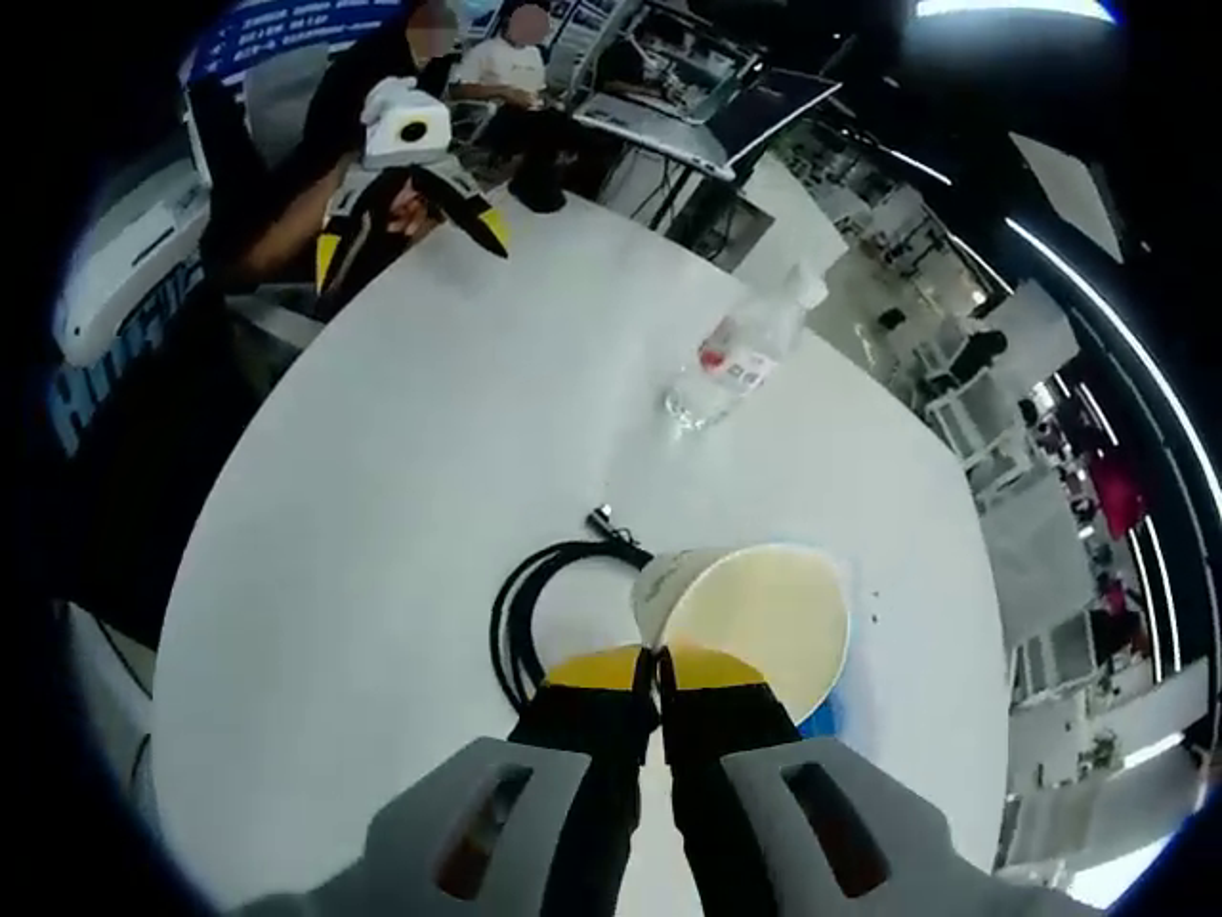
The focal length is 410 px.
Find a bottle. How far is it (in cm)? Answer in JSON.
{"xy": [753, 339], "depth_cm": 28.0}
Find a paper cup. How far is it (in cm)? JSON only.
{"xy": [760, 602], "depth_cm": 12.5}
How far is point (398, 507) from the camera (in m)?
0.218
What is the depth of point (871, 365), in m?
3.003
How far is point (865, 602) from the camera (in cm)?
38.7
